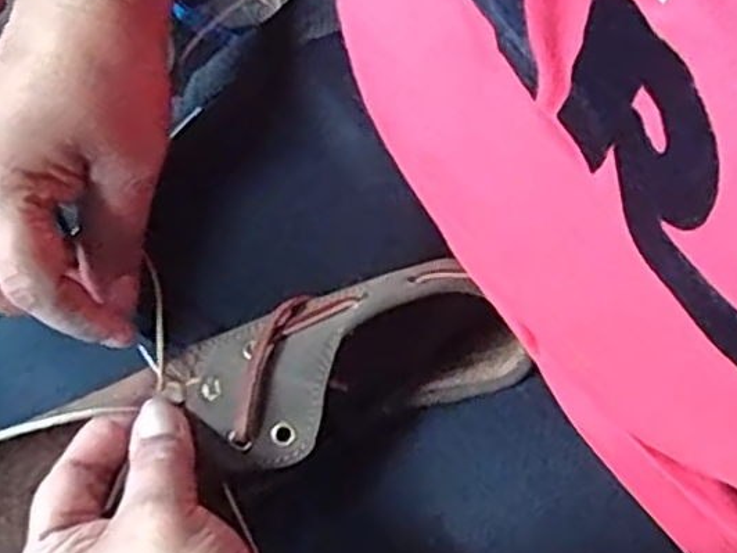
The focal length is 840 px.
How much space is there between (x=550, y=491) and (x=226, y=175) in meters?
0.185

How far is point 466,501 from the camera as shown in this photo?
1.084 ft

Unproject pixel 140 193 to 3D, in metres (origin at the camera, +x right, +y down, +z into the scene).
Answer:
(-0.081, -0.029, 0.322)

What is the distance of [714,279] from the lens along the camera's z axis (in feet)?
0.553

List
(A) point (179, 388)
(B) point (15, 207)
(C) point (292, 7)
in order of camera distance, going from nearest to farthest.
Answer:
(B) point (15, 207), (A) point (179, 388), (C) point (292, 7)

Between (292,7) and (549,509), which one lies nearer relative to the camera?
(549,509)

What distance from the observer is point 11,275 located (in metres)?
0.303

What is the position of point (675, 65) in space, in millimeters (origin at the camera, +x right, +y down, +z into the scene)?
(60, -41, 159)

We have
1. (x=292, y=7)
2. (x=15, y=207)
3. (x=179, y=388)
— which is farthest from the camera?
(x=292, y=7)

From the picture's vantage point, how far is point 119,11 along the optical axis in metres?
0.308

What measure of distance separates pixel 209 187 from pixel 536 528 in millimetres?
193

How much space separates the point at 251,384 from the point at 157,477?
0.049 meters

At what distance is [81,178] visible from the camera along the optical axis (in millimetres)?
312

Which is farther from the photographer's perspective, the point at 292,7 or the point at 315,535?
the point at 292,7

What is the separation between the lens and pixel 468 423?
0.342m

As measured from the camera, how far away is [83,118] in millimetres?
304

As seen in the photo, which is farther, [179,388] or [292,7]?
[292,7]

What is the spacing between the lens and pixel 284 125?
36.0 cm

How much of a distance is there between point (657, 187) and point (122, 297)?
0.742ft

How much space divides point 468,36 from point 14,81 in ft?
0.537

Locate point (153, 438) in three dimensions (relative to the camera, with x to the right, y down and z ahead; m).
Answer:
(-0.075, 0.058, 0.309)

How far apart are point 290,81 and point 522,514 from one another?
0.200m

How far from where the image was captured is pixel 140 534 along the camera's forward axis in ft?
0.873
